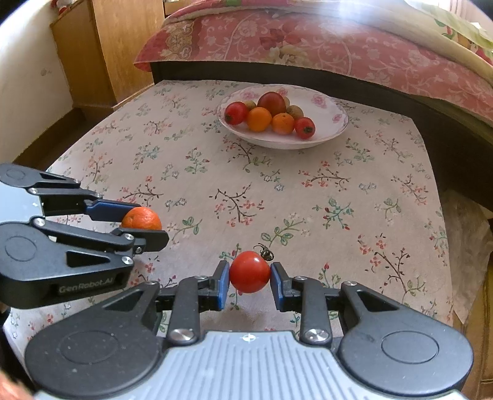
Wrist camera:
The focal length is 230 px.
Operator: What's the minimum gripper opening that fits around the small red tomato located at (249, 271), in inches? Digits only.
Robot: 1.0
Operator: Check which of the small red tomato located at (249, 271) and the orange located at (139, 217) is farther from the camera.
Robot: orange
